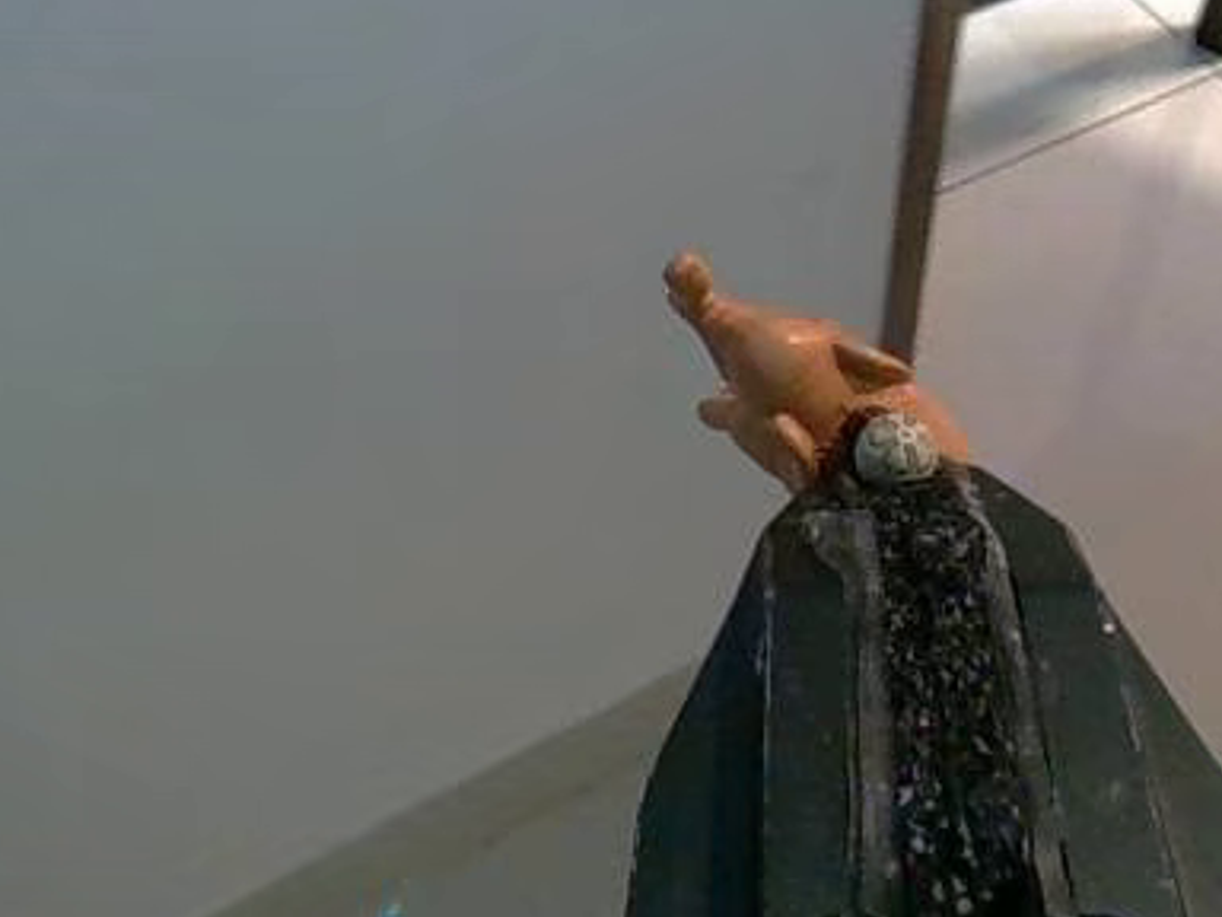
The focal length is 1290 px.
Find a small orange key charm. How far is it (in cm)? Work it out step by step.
Location: (784, 374)
Endpoints: (761, 463), (836, 326)
Apparent size = √((836 - 761)² + (463 - 326)²) = 156 px
Actual size ≈ 1.4 cm
Depth = focal length · actual size / apparent size = 1290 · 1.4 / 156 = 11.6 cm
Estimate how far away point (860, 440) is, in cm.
9.7
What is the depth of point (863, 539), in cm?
8.3
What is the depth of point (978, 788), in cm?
7.2
